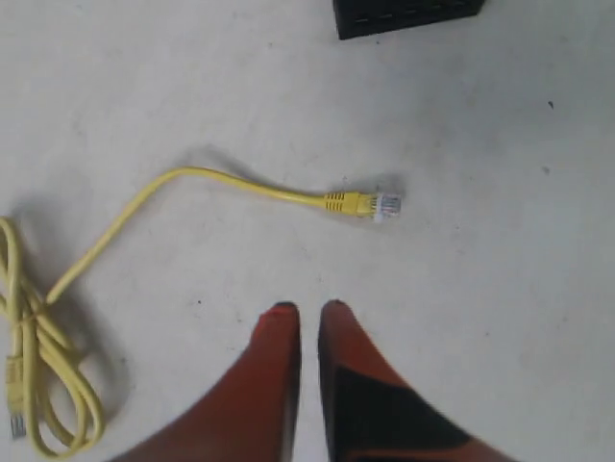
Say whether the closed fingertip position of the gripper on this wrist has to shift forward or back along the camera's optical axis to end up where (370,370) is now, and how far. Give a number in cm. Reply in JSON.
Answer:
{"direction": "back", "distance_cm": 3.6}

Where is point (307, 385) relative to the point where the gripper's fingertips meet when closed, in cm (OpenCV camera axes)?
(-0.1, 5.5, 11.6)

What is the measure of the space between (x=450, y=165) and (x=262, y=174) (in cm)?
10.2

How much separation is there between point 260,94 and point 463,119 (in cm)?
11.5

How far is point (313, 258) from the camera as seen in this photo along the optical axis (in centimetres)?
25.0

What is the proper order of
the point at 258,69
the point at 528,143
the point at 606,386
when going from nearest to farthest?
the point at 606,386, the point at 528,143, the point at 258,69

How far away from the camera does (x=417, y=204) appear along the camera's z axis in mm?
253

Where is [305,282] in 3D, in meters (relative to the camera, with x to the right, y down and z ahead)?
(0.000, 0.038, 0.247)

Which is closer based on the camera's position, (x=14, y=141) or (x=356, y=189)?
(x=356, y=189)

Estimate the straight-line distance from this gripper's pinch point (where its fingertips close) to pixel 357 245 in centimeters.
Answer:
13.3

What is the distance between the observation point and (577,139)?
256 mm

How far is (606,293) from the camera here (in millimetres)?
236

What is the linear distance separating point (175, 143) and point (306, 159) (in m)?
0.076

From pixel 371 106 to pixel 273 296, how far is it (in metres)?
0.119

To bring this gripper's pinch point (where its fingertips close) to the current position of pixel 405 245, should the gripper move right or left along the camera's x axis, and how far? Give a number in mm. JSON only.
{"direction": "right", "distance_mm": 51}

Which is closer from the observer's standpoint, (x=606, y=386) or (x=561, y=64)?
(x=606, y=386)

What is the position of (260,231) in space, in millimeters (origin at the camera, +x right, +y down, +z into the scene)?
(-24, 12, 256)

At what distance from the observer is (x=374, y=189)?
257 mm

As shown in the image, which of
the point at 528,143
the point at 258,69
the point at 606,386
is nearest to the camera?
the point at 606,386

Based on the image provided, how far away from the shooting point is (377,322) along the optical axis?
24.0cm

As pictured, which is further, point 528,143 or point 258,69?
point 258,69

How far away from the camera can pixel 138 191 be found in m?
0.266

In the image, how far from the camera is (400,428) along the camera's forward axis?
2.63 inches

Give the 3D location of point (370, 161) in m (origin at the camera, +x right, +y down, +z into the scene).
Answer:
(0.036, -0.027, 0.261)

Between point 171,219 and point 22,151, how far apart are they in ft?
0.327

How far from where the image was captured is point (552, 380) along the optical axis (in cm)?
22.8

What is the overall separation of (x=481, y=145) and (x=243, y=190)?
5.21 inches
